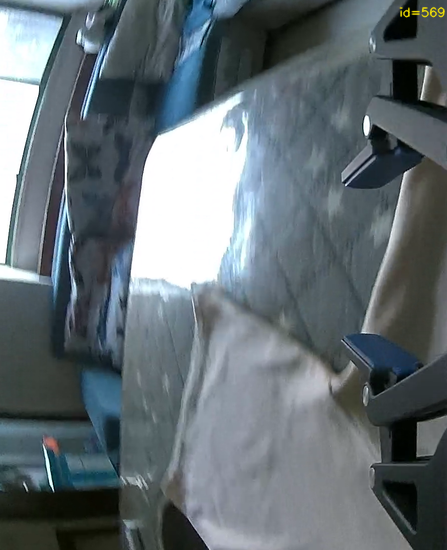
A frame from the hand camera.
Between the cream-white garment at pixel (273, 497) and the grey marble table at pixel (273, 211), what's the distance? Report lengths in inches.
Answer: 9.0 inches.
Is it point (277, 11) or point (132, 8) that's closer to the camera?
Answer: Point (277, 11).
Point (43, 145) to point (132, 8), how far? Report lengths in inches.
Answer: 45.9 inches.
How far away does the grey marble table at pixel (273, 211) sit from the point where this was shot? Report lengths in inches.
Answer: 11.5 inches.
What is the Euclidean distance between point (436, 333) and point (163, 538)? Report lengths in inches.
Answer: 20.6 inches.
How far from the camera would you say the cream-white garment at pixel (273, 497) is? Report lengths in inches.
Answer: 9.9 inches.
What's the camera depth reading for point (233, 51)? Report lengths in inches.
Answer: 55.0 inches.
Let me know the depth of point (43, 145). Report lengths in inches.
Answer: 92.7 inches.
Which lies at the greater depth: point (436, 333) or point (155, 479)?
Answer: Point (155, 479).
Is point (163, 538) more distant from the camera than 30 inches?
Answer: No.
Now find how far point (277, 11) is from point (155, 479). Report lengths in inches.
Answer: 64.7 inches.
